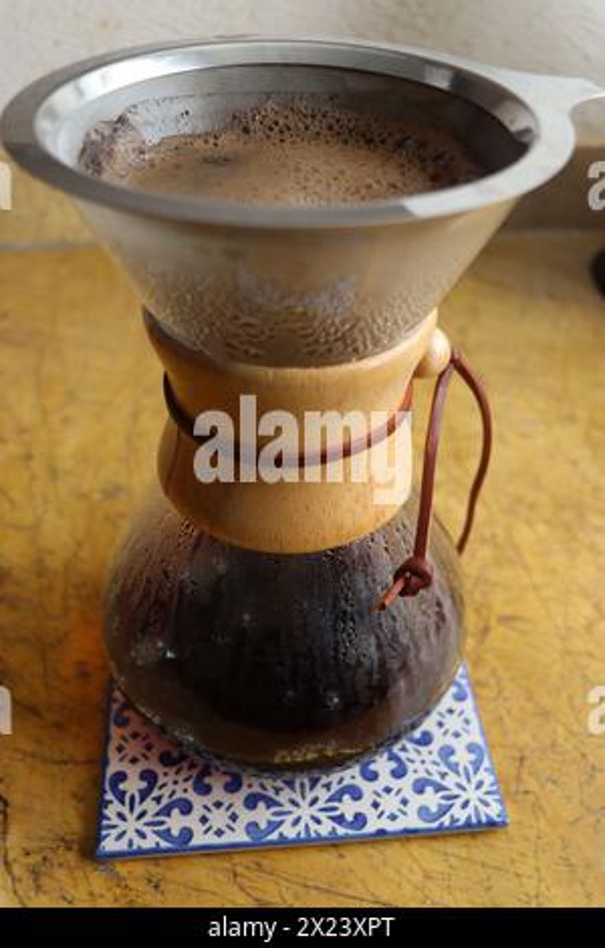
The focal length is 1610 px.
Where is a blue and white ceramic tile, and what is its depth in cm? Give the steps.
Position in the image: (295, 803)
Edge pixels: (101, 803), (493, 779)
Size in pixels = √((493 − 101)² + (803 − 779)²) = 393 px
Physical size ≈ 14.0 cm
Distance from the camera = focal length × physical size ÷ size in pixels = 1610 × 14.0 ÷ 393 = 57.4 cm
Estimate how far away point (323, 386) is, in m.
0.496
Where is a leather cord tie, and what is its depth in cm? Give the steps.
Position in the image: (420, 561)
Edge pixels: (410, 596), (468, 366)
Size in pixels = √((468 − 410)² + (596 − 366)²) = 237 px
Physical size ≈ 8.0 cm
Distance from the camera = focal length × physical size ÷ size in pixels = 1610 × 8.0 ÷ 237 = 54.3 cm
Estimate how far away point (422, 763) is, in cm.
58.9
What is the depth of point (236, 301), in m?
0.463
